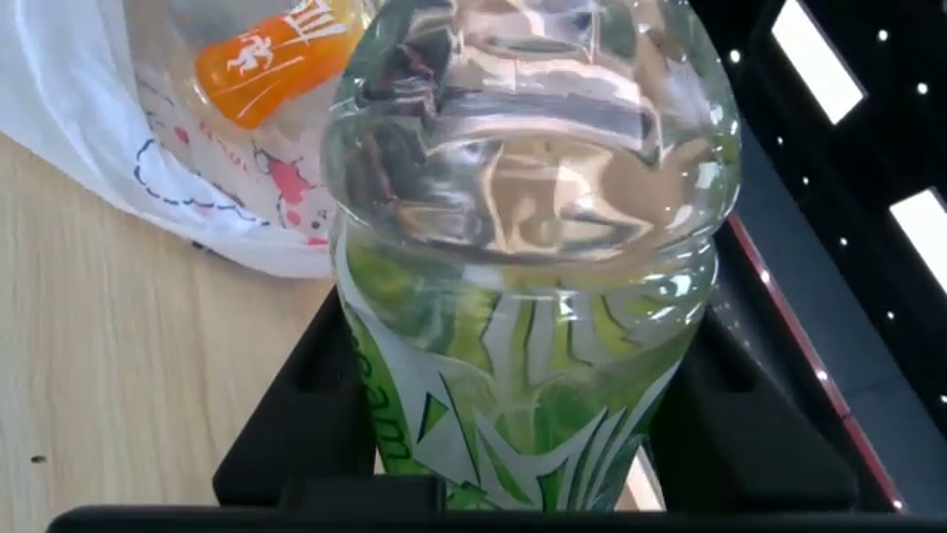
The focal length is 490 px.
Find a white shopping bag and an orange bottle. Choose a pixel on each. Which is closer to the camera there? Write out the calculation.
White shopping bag: pixel (93, 113), depth ≈ 25.9 cm
Orange bottle: pixel (264, 67), depth ≈ 35.8 cm
Comparison: 25.9 < 35.8
Closer to the camera: white shopping bag
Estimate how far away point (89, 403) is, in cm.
21.2
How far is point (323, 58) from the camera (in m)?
0.363
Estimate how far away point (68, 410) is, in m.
0.204
